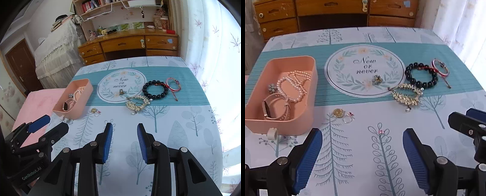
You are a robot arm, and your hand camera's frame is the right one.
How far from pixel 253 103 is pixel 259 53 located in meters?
1.083

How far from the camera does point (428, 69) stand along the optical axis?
388 millimetres

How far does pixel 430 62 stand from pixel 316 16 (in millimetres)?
851

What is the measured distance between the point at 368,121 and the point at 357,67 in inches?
6.25

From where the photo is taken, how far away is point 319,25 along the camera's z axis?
963 mm

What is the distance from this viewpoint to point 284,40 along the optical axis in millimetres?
454

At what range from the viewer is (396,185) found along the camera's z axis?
0.210m

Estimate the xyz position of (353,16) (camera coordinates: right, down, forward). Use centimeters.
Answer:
(-8.4, -55.7, 94.1)

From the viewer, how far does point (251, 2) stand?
75.1cm

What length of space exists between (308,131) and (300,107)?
0.059 metres

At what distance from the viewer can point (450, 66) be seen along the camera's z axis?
415 millimetres

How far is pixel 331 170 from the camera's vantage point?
8.70 inches

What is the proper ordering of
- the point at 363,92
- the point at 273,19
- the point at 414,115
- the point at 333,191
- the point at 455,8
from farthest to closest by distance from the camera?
the point at 273,19
the point at 455,8
the point at 363,92
the point at 414,115
the point at 333,191

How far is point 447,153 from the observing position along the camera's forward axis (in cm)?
24.4

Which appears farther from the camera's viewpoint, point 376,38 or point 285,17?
point 285,17

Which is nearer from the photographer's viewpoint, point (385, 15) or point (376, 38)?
point (376, 38)

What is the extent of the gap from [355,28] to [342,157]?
0.457 metres

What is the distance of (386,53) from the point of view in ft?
1.410

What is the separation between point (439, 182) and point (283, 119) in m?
0.280

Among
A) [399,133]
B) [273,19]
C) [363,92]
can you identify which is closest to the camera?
[399,133]

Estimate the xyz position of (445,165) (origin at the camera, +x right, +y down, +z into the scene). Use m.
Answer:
(0.044, 0.038, 0.070)

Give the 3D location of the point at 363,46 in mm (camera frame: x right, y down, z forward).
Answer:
(-5, -158, 448)

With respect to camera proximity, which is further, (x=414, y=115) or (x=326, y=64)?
(x=326, y=64)
